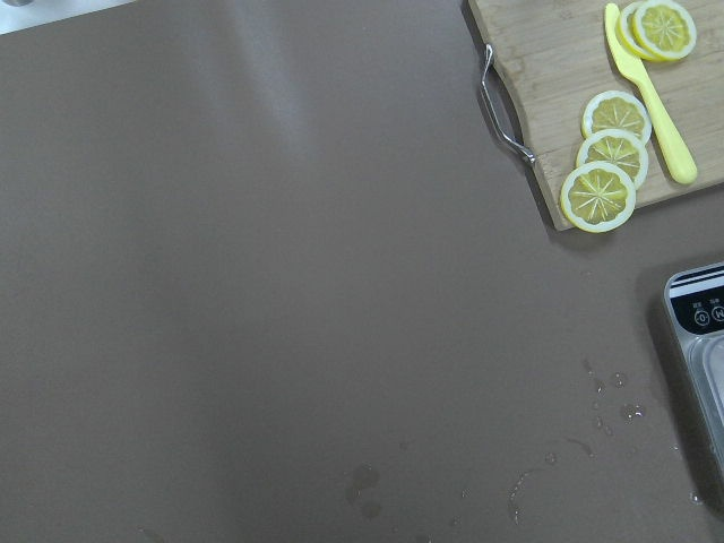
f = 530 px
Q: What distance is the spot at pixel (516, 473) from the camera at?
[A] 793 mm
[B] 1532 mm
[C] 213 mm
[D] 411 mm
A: D
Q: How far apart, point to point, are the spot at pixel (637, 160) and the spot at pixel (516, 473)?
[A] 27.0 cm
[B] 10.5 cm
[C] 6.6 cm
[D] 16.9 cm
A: A
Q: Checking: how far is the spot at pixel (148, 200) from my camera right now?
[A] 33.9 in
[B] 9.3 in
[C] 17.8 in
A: C
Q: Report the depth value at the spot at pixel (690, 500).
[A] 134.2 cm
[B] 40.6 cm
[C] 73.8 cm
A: B
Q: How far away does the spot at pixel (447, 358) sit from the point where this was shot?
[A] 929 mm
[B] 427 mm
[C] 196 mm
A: B
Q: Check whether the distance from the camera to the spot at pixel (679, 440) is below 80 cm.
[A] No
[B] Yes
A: B
